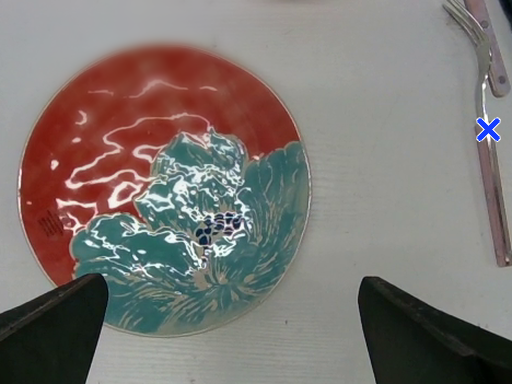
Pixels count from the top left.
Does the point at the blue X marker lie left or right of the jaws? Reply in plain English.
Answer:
In the photo, the point at the blue X marker is found to the right of the gripper.
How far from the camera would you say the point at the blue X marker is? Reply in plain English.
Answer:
Along the camera's viewing axis, the point at the blue X marker is 33.8 cm out.
